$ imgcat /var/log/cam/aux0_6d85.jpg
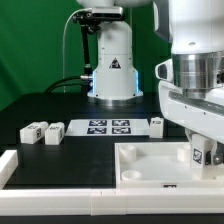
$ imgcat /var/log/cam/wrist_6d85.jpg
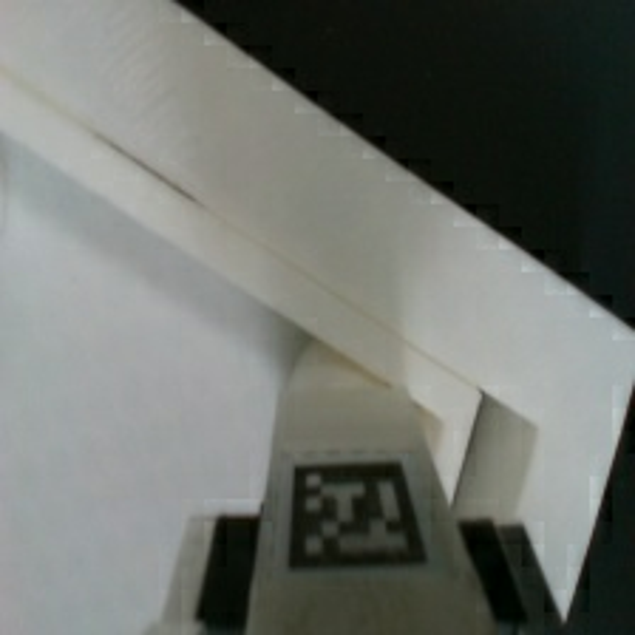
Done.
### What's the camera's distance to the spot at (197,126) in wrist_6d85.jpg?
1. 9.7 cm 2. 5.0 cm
1. 9.7 cm

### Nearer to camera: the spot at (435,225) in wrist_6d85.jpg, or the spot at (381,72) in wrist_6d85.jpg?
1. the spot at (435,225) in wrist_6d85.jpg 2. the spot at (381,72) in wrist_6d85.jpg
1. the spot at (435,225) in wrist_6d85.jpg

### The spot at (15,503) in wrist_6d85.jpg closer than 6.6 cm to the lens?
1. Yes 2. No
2. No

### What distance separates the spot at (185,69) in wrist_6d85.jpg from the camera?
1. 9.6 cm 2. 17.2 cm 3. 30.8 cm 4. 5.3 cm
1. 9.6 cm

